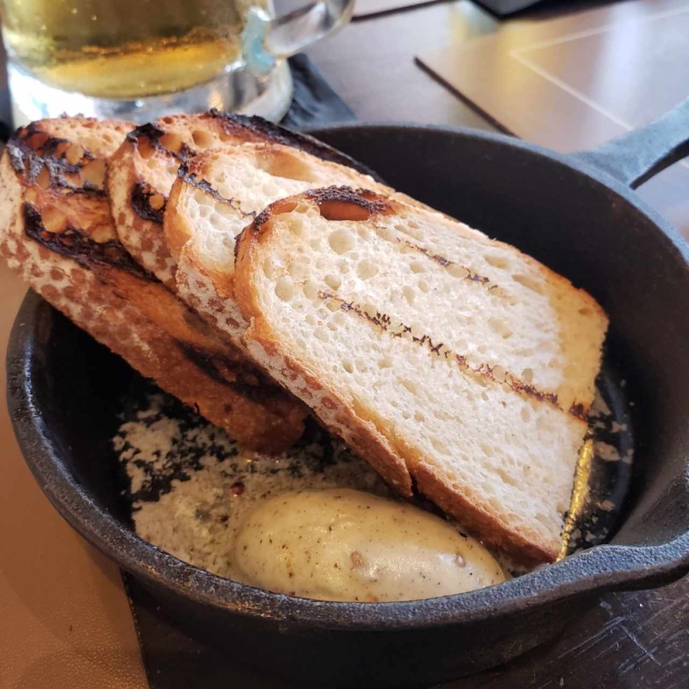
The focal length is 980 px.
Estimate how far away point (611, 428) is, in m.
0.270
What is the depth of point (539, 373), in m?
0.261
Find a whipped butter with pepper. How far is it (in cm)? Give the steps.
Position in the image: (357, 550)
Opposite edges: (235, 539), (499, 566)
Span in pixels = √((499 - 235)² + (566 - 539)²) = 265 px
True span ≈ 6.0 cm
Distance = focal length × true span / span in pixels = 980 × 6.0 / 265 = 22.2 cm
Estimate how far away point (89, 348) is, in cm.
26.7
